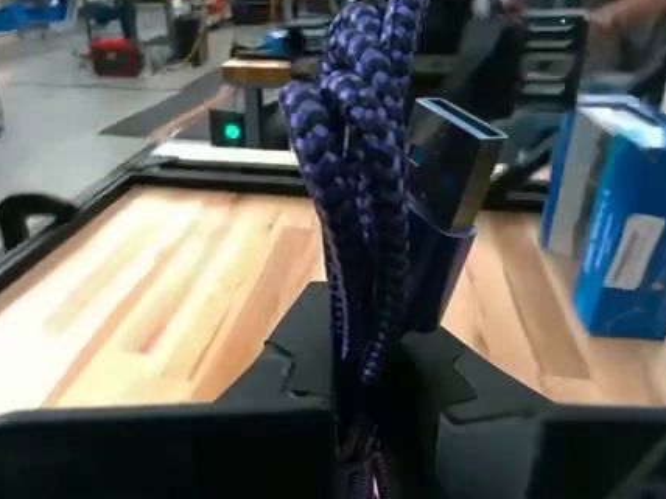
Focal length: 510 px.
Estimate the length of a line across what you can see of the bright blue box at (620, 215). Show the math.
Real size ≈ 18.8 cm
Opposite edges: (580, 318), (661, 114)
Apparent size = sqrt((661 - 580)^2 + (318 - 114)^2) = 219 px
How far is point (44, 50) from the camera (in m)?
5.274
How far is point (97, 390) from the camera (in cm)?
38.1
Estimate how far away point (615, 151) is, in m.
0.402
